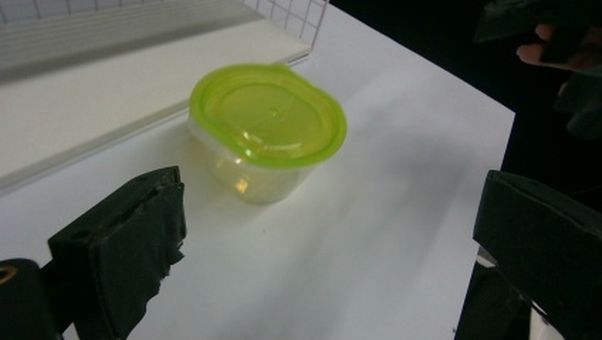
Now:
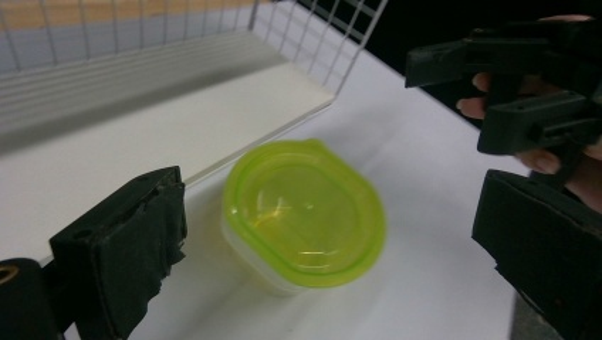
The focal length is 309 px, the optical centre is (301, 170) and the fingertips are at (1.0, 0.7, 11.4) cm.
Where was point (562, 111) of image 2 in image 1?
out of view
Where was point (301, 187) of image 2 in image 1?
[268, 102]
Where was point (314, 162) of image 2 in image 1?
[278, 81]
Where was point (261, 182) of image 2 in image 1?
[229, 96]
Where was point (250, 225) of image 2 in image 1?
[217, 124]
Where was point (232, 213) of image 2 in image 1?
[199, 115]
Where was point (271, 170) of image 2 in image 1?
[237, 88]
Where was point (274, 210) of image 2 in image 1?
[242, 117]
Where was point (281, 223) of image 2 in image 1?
[250, 126]
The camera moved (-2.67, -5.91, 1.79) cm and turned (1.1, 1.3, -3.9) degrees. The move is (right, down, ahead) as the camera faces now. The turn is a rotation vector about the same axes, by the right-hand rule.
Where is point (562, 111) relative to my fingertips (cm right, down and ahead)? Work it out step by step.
In image 1: out of view, so can't triangulate
Depth by eye: about 13.0 cm
Right of the camera = (x - centre x) * depth / focal length = (562 - 301) * 13.0 / 309 = 11.0 cm
Down from the camera = (y - centre y) * depth / focal length = (111 - 170) * 13.0 / 309 = -2.5 cm
From the fingertips = (right, down, depth) - fingertips = (11.0, -2.5, 13.0) - (1.0, 0.7, 11.4) = (10.0, -3.2, 1.6) cm
Would closing now pinch that exact spot? no
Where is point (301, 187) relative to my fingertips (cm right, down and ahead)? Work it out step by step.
In image 1: (268, 102)
Lens distortion: small
Without the rotation = (268, 102) rotated by (-1.1, -1.3, 3.9) degrees = (266, 106)
Parallax in y = 106 - 187 = -81 px
Pixels from centre = 106 - 170 = -64 px
Depth = (focal length * move down - pixels from centre * move ahead) / parallax = (309 * (-5.91) - (-64) * 1.79) / (-81) = (-1826.19 - (-114.56)) / (-81) = -1711.63 / (-81) = 21.1 cm
Right of the camera = (x - centre x) * depth / focal length = (301 - 301) * 21.1 / 309 = 0.0 cm
Down from the camera = (y - centre y) * depth / focal length = (187 - 170) * 21.1 / 309 = 1.2 cm
From the fingertips = (right, down, depth) - fingertips = (0.0, 1.2, 21.1) - (1.0, 0.7, 11.4) = (-1.0, 0.5, 9.7) cm
Would closing now pinch that exact spot? no
